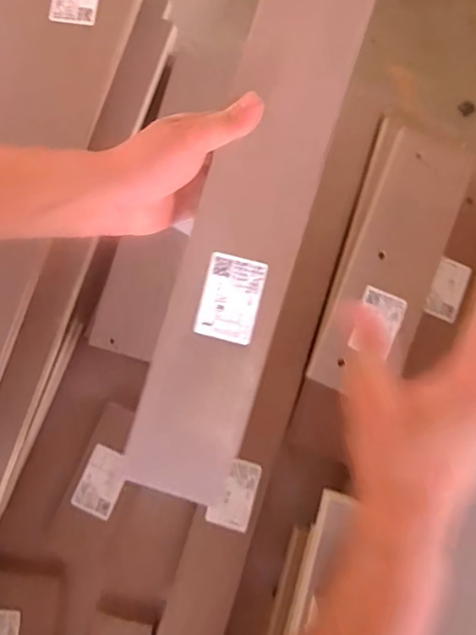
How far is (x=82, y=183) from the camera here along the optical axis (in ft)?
1.035

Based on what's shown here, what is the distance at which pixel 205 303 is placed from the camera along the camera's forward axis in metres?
0.372

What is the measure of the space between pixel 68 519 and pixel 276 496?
21.3cm

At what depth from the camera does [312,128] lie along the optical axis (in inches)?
13.62

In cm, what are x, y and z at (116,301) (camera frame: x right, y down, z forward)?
(-11.6, -2.2, 47.8)

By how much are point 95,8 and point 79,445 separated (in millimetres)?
430

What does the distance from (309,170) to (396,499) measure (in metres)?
0.210

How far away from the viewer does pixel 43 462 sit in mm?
548

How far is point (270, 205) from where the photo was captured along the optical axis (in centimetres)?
36.7

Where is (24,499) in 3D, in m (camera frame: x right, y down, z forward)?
(-0.212, 0.166, 0.544)

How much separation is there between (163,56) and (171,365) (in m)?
0.290

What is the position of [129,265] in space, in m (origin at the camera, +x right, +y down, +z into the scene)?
(-0.105, -0.055, 0.478)

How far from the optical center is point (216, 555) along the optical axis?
1.803 ft

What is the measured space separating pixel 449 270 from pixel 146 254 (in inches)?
12.39

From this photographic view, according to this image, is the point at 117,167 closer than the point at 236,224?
Yes

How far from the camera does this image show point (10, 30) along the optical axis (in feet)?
1.299

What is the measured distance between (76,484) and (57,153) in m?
0.360

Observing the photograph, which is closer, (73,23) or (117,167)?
(117,167)

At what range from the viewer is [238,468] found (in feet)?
1.737

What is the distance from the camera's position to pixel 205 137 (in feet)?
1.049
